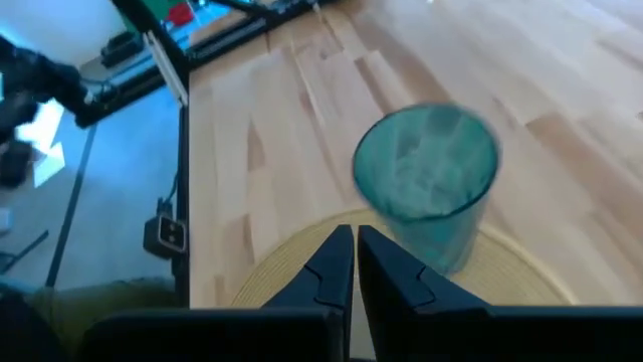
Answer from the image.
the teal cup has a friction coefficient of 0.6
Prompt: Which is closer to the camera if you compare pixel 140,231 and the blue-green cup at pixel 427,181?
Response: the blue-green cup at pixel 427,181

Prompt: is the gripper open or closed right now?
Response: the gripper looks closed, with its fingers nearly touching.

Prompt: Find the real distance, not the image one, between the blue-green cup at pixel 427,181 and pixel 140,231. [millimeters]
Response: approx. 1947 mm

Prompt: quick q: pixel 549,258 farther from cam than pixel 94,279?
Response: no

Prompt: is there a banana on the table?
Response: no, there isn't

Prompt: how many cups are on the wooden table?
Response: there is one cup on the table.

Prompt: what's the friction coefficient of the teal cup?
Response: the teal cup's friction coefficient is 0.6.

